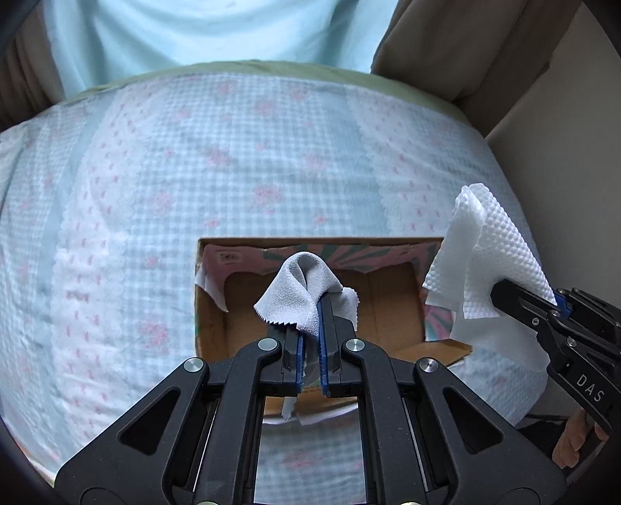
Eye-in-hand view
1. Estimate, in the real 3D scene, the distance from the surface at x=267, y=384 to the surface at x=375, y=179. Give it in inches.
16.2 in.
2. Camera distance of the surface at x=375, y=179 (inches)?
16.7 in.
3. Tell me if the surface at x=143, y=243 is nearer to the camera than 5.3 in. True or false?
False.
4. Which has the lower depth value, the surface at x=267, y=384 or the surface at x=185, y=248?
The surface at x=267, y=384.
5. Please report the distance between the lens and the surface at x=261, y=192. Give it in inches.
14.4 in.
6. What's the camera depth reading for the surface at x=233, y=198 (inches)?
13.8 in.
